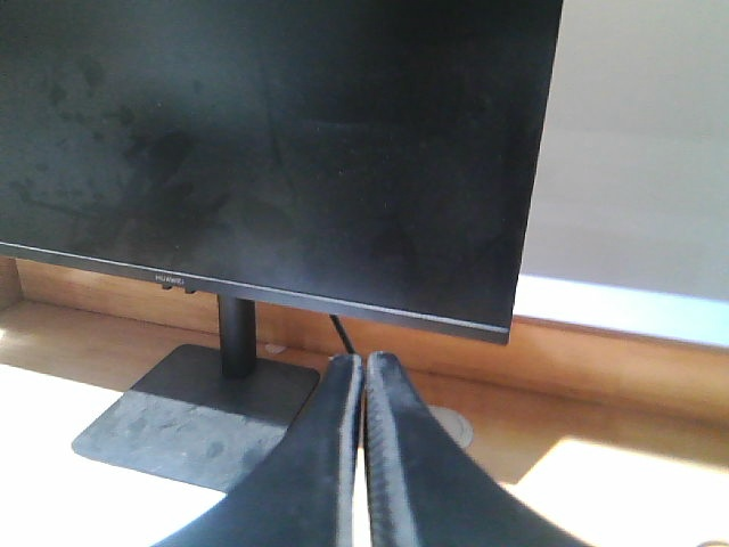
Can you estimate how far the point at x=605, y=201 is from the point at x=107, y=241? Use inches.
18in
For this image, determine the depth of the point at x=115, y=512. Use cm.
44cm
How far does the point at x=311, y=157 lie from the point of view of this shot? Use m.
0.40m
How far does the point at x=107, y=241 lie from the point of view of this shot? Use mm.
467mm
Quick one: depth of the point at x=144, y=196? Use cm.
44cm
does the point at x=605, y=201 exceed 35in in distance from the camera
no
